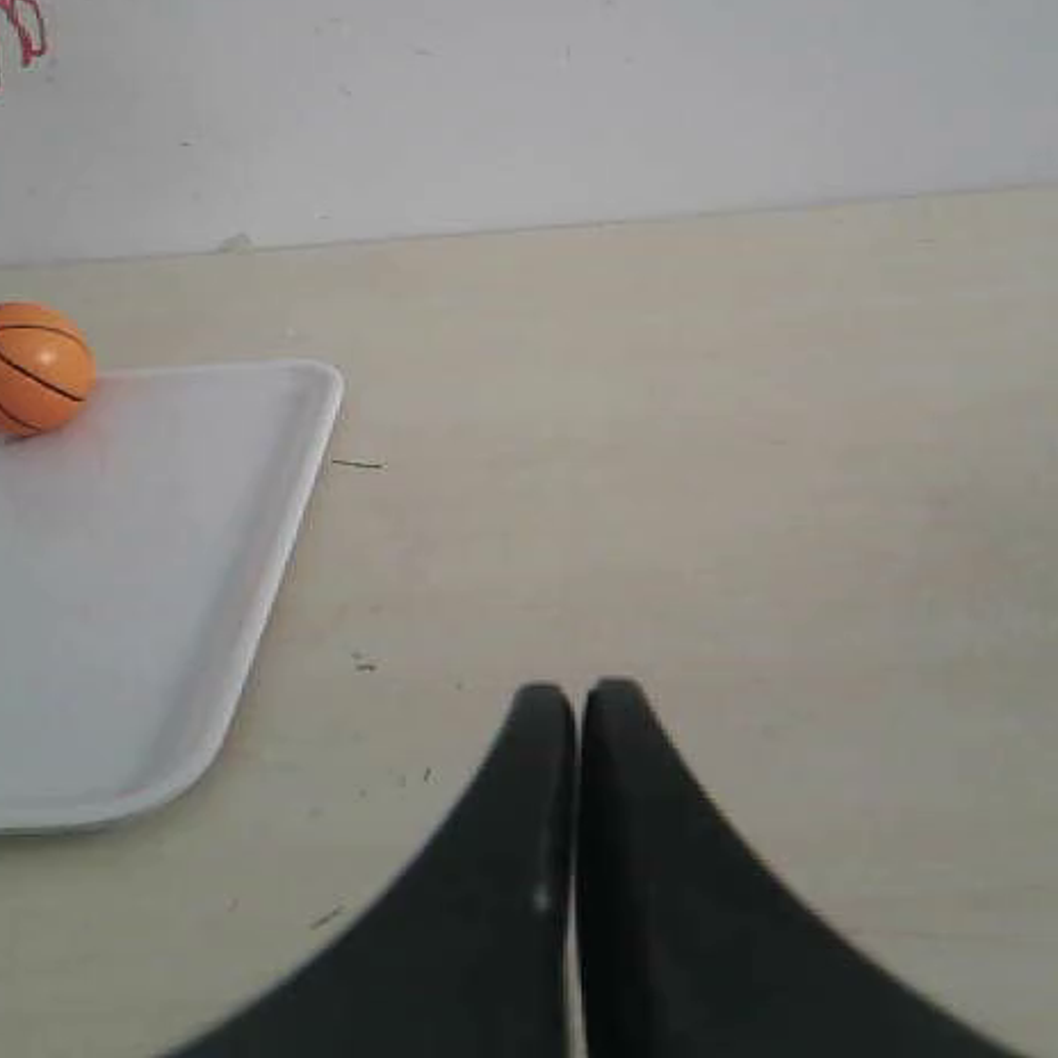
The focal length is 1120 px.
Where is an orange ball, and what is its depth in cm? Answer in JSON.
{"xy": [19, 361], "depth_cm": 48.6}
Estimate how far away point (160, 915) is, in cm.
31.1
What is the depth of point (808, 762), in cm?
33.2
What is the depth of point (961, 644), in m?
0.364
